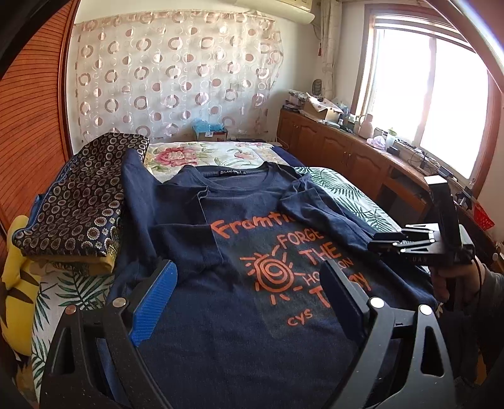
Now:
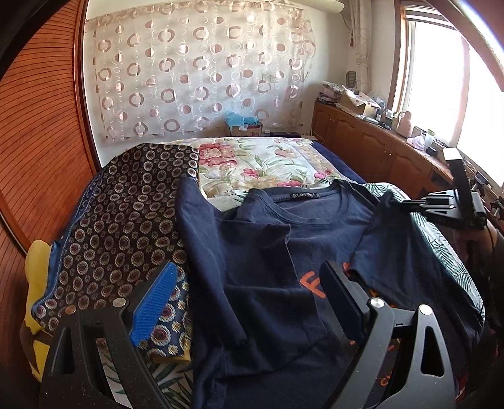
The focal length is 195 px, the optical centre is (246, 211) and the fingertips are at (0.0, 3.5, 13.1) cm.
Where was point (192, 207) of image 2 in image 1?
[133, 168]
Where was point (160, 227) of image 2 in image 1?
[111, 181]
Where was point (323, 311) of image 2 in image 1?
[224, 247]
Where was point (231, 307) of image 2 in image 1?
[147, 231]
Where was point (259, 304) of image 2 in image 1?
[170, 234]
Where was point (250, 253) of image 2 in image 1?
[174, 206]
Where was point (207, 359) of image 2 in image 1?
[124, 269]
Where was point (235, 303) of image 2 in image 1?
[154, 234]
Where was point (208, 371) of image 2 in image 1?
[123, 278]
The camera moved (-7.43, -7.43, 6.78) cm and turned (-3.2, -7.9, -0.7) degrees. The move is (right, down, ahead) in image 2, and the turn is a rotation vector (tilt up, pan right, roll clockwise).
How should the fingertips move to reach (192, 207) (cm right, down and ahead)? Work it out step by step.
Same point in image 1: (133, 168)
Lens distortion: too large to triangulate
Estimated depth: about 18.8 cm
Right of the camera: about -5.4 cm
Down from the camera: about -0.3 cm
Offset = (right, down, depth) - fingertips = (-5.4, -0.3, 18.8) - (0.0, 3.5, 13.1) = (-5.4, -3.8, 5.7) cm
If I closed now, would that point be between the fingertips? no
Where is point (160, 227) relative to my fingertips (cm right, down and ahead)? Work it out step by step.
Same point in image 1: (111, 181)
Lens distortion: too large to triangulate
Estimated depth: about 18.3 cm
Right of the camera: about -8.7 cm
Down from the camera: about 1.6 cm
Offset = (right, down, depth) - fingertips = (-8.7, 1.6, 18.3) - (0.0, 3.5, 13.1) = (-8.7, -1.9, 5.2) cm
If I closed now, would that point be between the fingertips? no
